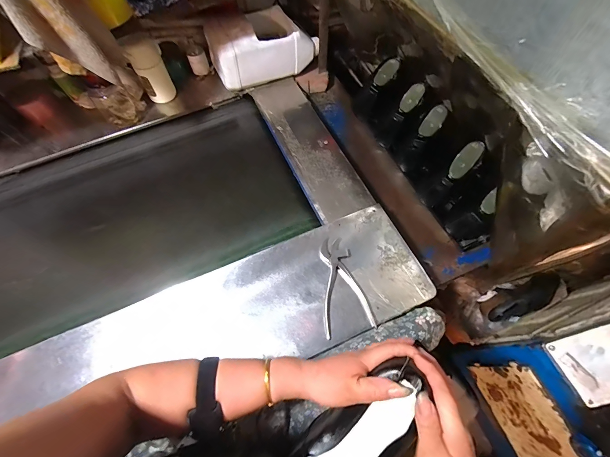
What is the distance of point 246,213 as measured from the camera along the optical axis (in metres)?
0.671

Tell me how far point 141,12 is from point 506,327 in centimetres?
122.0

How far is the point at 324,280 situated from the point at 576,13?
0.482 metres

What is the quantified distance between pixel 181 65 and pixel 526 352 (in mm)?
1182

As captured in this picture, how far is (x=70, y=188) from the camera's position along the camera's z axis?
2.366 ft

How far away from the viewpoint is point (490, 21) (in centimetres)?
38.9

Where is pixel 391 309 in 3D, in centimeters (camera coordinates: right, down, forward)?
(16.1, 15.0, 54.6)

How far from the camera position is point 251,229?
0.657 metres

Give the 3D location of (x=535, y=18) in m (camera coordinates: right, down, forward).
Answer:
(0.261, -0.239, 0.335)

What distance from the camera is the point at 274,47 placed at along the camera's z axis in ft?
2.582

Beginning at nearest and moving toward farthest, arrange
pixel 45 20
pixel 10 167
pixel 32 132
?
pixel 45 20
pixel 10 167
pixel 32 132

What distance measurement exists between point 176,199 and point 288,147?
0.299 metres

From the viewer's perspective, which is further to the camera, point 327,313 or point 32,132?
point 32,132

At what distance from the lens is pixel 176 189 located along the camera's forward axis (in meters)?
0.714

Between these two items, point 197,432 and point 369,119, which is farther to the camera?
point 369,119

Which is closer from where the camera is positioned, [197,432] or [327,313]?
[197,432]

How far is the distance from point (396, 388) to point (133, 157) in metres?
0.804

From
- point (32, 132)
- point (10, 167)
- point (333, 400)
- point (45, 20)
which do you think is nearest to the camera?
point (333, 400)

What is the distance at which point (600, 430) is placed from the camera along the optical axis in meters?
0.604

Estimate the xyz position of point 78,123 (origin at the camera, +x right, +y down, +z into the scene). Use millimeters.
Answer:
(-702, -325, 916)

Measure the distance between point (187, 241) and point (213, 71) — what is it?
0.566m

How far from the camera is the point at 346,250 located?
0.598m

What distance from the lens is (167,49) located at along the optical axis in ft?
2.641
